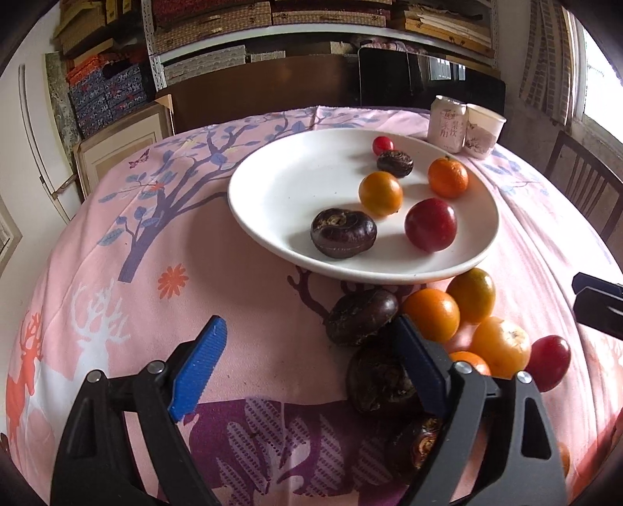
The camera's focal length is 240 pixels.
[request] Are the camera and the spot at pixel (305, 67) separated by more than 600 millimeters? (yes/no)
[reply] Yes
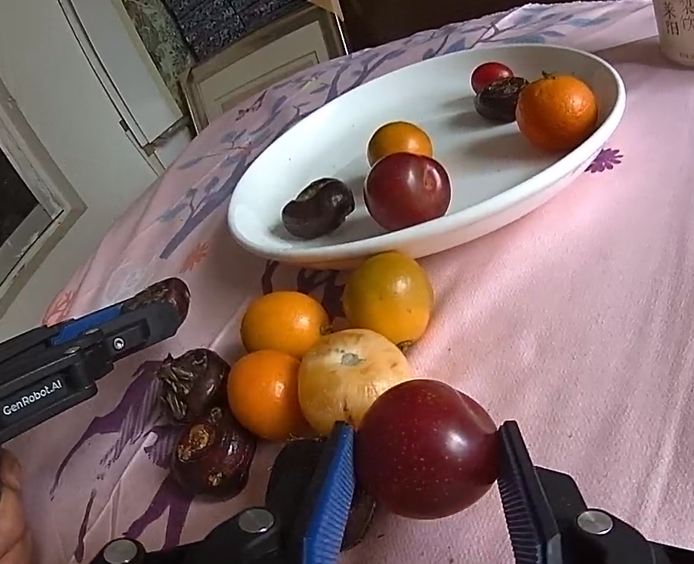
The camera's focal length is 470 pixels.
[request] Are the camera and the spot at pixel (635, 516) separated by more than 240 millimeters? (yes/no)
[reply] No
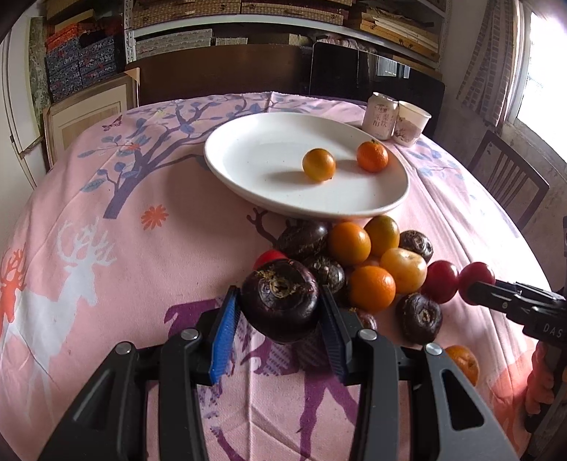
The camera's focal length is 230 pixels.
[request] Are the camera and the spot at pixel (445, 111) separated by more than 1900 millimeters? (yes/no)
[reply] No
